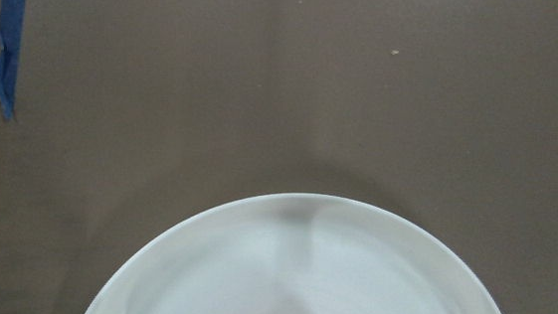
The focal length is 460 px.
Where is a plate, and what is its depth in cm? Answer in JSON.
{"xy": [170, 301], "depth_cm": 18.9}
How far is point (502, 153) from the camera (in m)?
0.198
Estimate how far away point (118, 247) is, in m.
0.194
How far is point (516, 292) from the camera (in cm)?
19.9
